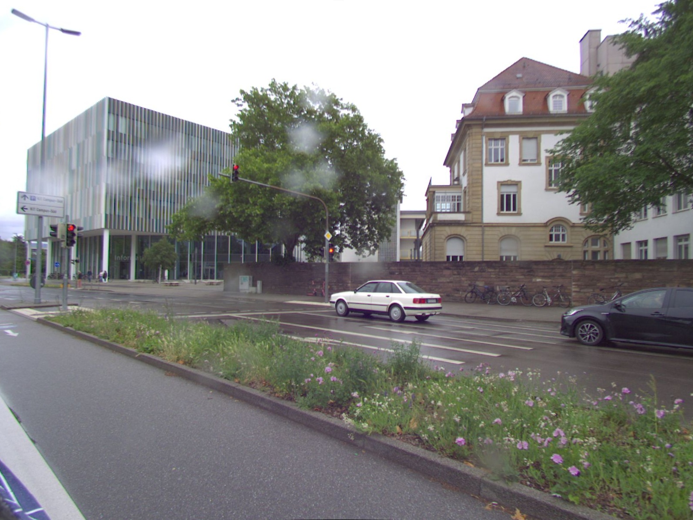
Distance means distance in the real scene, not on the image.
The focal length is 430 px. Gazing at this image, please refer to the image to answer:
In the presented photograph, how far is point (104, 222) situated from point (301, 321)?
62.6 metres

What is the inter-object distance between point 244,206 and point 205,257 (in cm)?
4685

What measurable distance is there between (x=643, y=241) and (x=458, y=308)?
66.1 ft

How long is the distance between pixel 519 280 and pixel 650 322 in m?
12.8

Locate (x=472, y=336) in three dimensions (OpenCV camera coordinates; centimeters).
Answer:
(351, 206, 1210)

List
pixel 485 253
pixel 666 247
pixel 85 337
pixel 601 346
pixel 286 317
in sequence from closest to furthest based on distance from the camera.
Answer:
pixel 85 337 → pixel 601 346 → pixel 286 317 → pixel 666 247 → pixel 485 253

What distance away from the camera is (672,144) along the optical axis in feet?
52.2

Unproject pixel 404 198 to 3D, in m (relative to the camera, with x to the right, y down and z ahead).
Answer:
(4.65, -4.75, 34.46)

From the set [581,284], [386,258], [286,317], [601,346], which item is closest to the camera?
[601,346]

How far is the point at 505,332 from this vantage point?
44.4 ft

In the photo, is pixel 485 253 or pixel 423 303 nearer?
pixel 423 303

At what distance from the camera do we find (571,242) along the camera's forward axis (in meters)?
37.3

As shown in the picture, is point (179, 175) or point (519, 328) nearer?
point (519, 328)

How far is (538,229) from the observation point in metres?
37.7

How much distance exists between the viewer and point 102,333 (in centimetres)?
905

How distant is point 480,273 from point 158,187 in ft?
209

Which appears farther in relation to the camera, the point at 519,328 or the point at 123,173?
the point at 123,173

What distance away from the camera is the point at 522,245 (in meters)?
37.9

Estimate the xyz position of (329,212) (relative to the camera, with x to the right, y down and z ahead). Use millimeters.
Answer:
(-1030, -2820, 26313)

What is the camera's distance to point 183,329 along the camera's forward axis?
9.97 metres

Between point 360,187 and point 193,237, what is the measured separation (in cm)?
1196

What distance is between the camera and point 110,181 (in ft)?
219

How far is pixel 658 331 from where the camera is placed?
31.2ft
